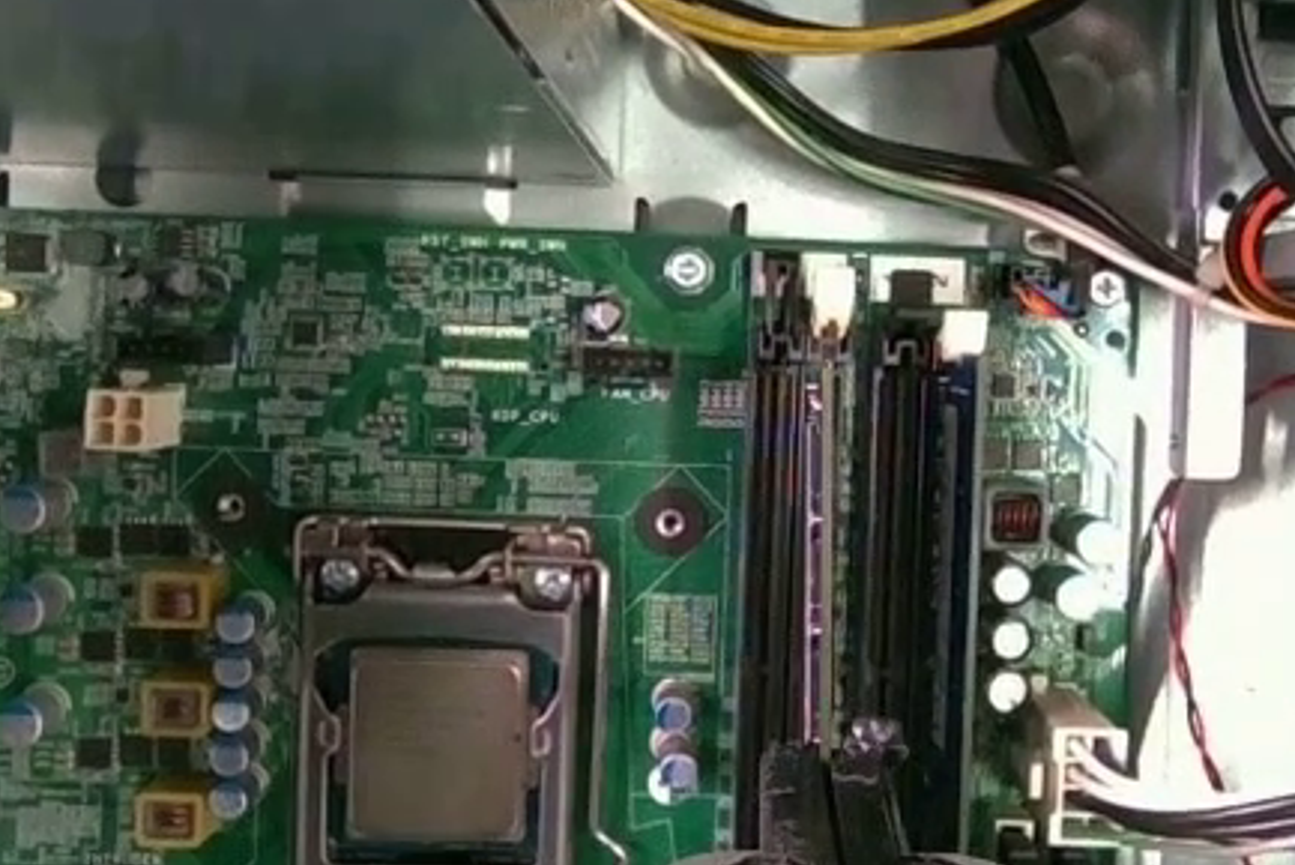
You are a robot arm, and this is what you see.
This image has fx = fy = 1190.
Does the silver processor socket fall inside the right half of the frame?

no

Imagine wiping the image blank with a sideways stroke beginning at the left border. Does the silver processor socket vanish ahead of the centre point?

yes

